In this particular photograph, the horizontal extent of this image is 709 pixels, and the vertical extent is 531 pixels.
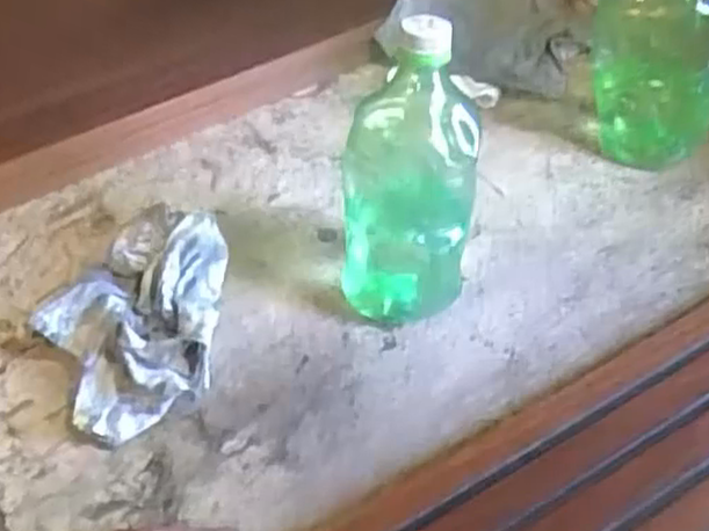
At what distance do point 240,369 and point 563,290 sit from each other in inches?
9.22

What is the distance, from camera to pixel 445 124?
51.5 cm

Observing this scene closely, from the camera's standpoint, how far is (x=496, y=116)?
0.78 metres

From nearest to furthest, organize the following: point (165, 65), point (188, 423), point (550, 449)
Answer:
point (550, 449), point (188, 423), point (165, 65)

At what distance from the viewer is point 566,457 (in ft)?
1.62

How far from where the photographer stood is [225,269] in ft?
2.08

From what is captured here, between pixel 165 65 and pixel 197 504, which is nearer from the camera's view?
pixel 197 504

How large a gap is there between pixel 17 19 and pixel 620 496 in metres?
0.85

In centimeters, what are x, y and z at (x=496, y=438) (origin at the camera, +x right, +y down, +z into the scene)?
(8.5, 10.5, 51.8)

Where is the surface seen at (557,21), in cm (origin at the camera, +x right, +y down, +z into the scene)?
(20.0, -24.1, 84.4)

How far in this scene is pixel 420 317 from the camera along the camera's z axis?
604 millimetres

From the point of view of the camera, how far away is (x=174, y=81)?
2.693ft

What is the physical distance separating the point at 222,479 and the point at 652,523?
0.25m

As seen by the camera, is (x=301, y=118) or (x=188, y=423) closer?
(x=188, y=423)

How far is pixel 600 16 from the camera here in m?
0.69

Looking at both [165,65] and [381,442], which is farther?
[165,65]

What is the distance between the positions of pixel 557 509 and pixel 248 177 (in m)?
0.41

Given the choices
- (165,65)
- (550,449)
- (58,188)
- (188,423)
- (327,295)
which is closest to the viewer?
(550,449)

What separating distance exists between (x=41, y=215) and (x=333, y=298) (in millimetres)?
281

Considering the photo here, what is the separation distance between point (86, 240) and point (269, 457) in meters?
0.28

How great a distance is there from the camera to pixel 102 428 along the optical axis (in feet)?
1.79

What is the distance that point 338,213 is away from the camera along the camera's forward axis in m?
0.71

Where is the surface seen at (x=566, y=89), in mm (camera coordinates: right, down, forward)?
(194, -161, 783)
